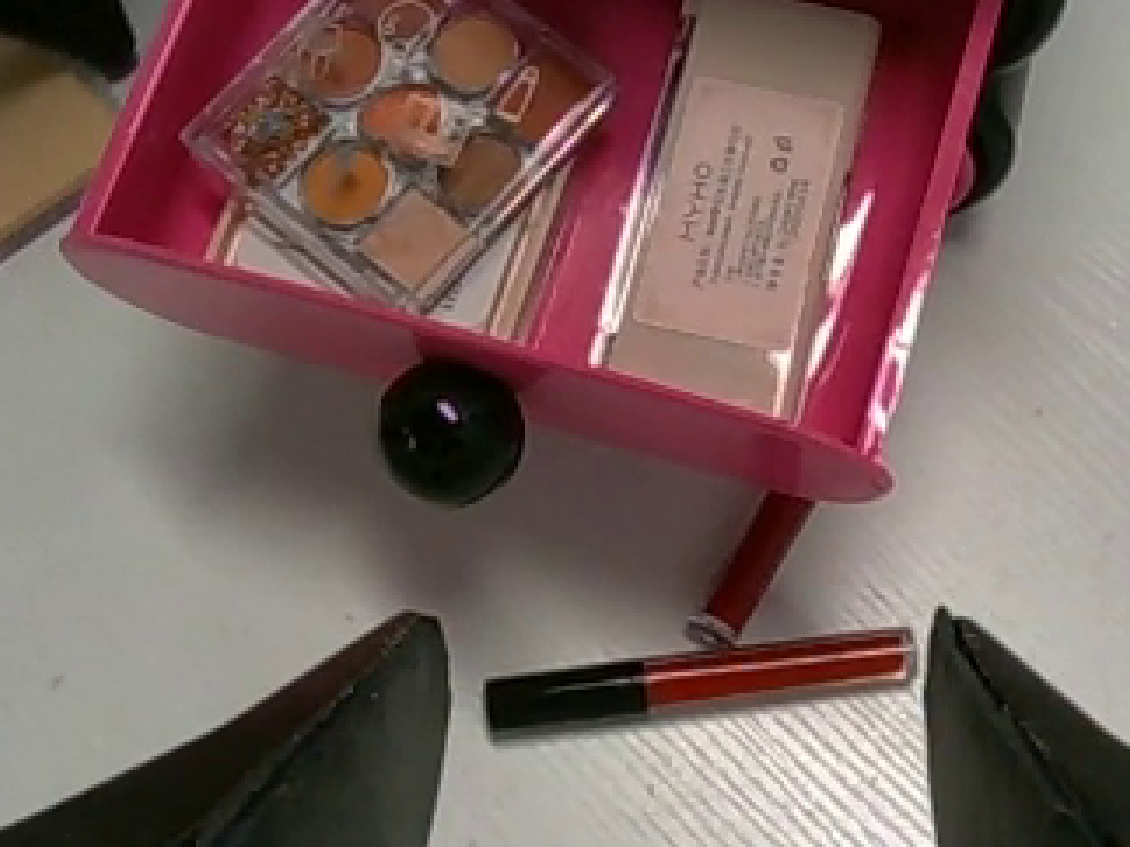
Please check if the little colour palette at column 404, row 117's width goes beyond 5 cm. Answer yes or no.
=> Yes
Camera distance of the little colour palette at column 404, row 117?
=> 30 cm
